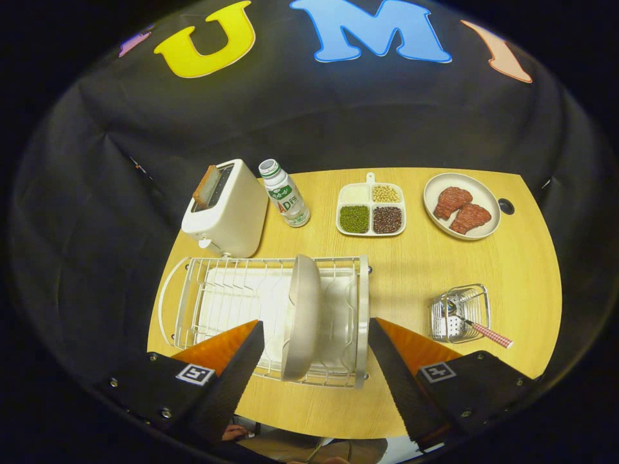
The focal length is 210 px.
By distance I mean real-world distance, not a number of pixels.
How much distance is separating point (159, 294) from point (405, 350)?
28.00 inches

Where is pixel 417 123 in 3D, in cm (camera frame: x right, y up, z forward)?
(28.7, 34.5, 44.7)

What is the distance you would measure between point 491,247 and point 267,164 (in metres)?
0.515

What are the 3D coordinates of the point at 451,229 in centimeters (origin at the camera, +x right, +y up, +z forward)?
(29.8, 1.0, 37.6)

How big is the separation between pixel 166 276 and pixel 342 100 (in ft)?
2.538

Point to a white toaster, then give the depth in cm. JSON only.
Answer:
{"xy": [227, 210], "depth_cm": 39.0}

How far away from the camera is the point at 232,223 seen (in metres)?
0.405

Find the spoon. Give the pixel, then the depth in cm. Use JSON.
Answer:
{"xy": [481, 329], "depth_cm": 20.3}

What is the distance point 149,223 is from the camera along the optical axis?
81.2 centimetres

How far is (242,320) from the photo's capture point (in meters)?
0.401

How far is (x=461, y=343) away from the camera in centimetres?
25.9

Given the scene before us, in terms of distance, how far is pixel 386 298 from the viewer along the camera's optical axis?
1.188 ft

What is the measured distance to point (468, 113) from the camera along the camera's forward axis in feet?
1.165

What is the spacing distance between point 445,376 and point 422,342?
0.142 ft

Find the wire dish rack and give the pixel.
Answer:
[204,296]

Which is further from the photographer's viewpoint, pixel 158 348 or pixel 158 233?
pixel 158 233

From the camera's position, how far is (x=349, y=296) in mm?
365

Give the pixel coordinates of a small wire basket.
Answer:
(460, 312)

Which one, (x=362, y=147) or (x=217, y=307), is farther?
(x=362, y=147)

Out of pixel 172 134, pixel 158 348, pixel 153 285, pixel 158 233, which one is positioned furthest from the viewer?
pixel 158 233

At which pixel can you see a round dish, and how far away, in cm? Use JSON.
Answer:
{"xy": [460, 207], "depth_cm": 40.0}

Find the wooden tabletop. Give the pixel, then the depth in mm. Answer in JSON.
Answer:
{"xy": [418, 271], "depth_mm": 372}

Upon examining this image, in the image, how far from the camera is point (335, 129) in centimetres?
51.7
